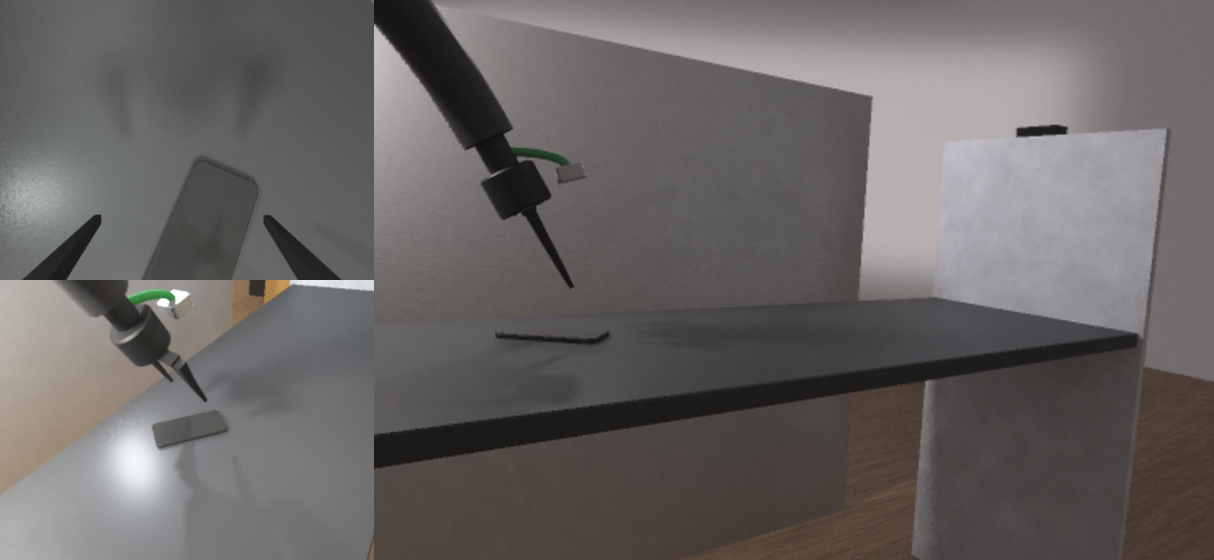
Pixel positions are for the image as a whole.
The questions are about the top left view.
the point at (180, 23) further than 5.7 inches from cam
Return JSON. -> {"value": true}
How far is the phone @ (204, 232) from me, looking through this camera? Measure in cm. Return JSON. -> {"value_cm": 20.7}
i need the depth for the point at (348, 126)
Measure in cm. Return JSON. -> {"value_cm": 26.5}
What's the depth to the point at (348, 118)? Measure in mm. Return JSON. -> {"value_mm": 268}
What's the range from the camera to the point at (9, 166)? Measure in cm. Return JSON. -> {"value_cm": 22.3}
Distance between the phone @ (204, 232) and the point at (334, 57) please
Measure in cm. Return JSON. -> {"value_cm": 28.7}
